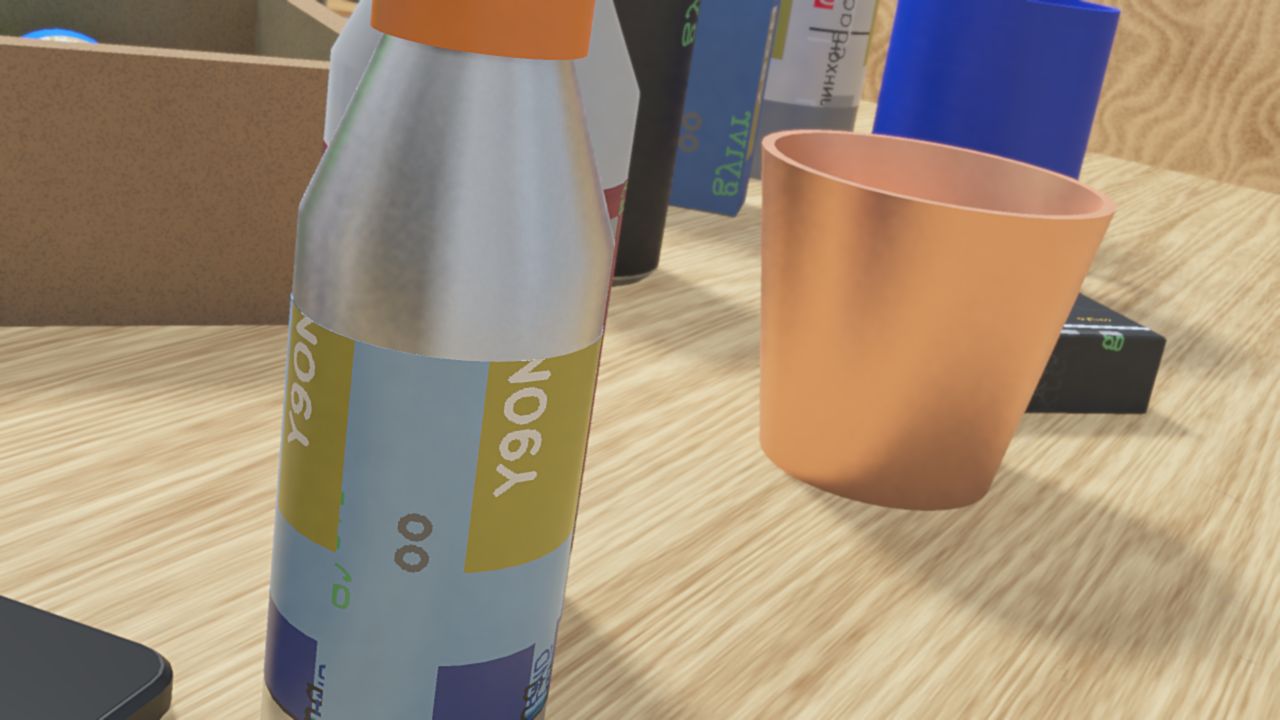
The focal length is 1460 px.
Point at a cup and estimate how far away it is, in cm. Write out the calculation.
Pixel: (909, 309)
Edges: (761, 295), (1050, 353)
Size in the image = sqrt((1050 - 761)^2 + (353 - 295)^2) = 295 px
Real size ≈ 7.2 cm
Depth = focal length * real size / size in the image = 1460 * 7.2 / 295 = 35.6 cm
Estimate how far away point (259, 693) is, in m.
0.25
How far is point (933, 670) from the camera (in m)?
0.29
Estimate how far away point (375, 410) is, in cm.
19.5
